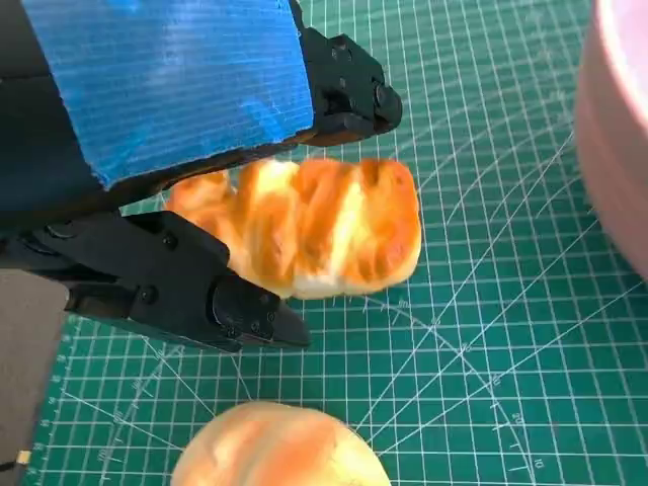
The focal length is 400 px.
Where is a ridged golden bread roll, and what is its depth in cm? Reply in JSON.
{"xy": [261, 442], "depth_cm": 12.8}
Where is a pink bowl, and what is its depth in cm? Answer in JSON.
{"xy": [613, 76], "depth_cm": 9.4}
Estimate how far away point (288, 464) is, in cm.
12.1
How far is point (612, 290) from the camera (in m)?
0.165
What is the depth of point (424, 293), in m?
0.178
